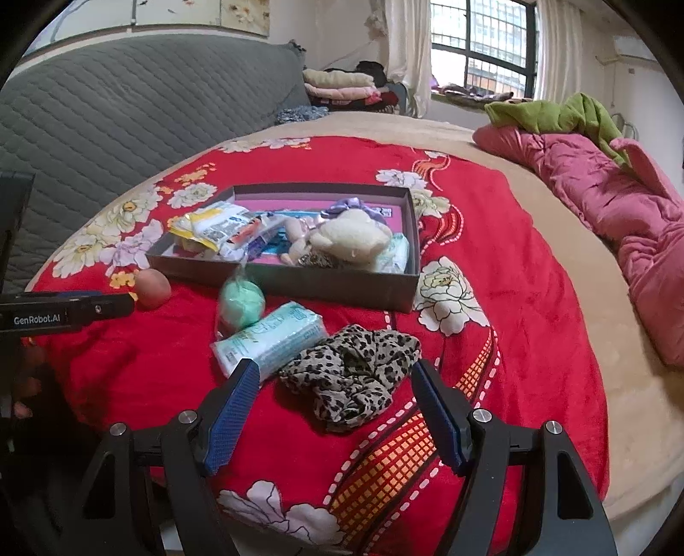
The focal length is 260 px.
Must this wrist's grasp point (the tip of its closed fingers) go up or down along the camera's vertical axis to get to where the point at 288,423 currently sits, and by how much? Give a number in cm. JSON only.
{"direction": "down", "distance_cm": 4.8}

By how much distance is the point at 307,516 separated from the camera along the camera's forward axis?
0.117 m

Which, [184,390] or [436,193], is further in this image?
[436,193]

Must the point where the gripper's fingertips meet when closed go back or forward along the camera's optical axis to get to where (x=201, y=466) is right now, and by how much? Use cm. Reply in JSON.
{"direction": "back", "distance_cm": 7.5}

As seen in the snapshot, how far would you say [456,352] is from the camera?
0.176 metres

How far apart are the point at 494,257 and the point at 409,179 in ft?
0.851

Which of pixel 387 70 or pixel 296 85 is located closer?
pixel 296 85

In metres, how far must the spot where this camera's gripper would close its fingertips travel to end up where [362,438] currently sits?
0.057

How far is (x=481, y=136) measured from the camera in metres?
0.829

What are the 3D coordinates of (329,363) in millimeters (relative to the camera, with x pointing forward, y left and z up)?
(156, 5, -42)

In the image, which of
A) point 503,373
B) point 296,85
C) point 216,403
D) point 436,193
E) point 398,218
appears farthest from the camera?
point 296,85

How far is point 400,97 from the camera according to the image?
197.5cm

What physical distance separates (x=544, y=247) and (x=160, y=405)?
499mm

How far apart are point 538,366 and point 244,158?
2.379 feet

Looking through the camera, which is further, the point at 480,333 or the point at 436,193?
the point at 436,193

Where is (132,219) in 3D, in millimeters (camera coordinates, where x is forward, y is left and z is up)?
(380, 393, 142)

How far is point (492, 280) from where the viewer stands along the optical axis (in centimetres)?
26.2

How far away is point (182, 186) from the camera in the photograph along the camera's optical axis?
477mm

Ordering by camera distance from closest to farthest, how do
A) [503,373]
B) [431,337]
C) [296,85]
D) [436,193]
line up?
[503,373], [431,337], [436,193], [296,85]

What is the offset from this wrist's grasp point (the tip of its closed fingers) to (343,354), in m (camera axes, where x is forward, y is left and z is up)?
(0.047, -0.003, -0.005)

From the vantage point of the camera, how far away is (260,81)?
100.5cm

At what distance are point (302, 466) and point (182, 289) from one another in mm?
216

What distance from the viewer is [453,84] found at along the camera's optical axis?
6.714 ft

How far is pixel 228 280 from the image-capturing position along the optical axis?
213 millimetres

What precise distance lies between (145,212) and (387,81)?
254.2cm

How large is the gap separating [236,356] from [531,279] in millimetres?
322

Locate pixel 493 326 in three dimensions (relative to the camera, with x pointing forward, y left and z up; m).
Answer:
(0.211, -0.143, -0.030)
